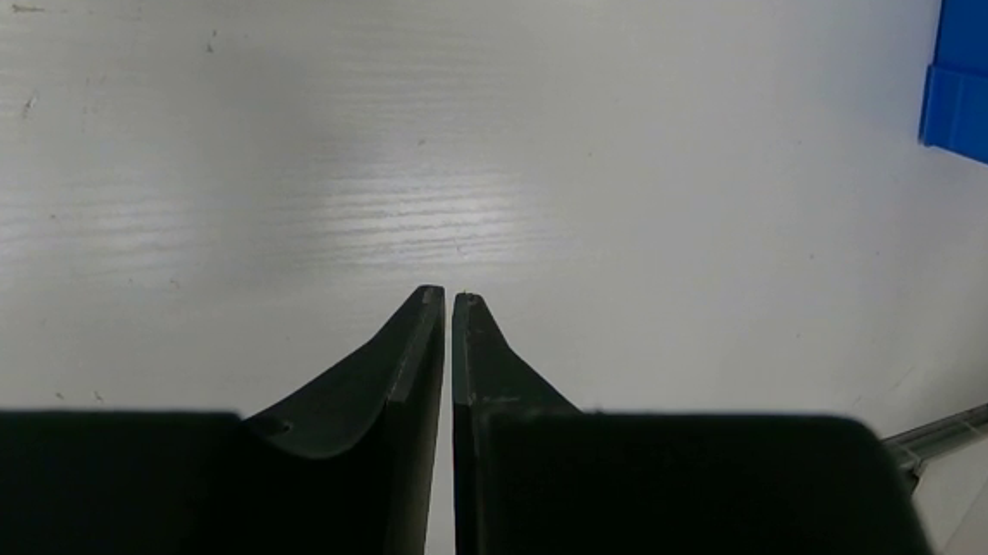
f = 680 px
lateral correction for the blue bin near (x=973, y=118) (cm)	right: 27.6
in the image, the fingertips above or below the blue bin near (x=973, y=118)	below
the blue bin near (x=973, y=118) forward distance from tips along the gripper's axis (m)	0.197
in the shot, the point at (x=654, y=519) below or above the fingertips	below
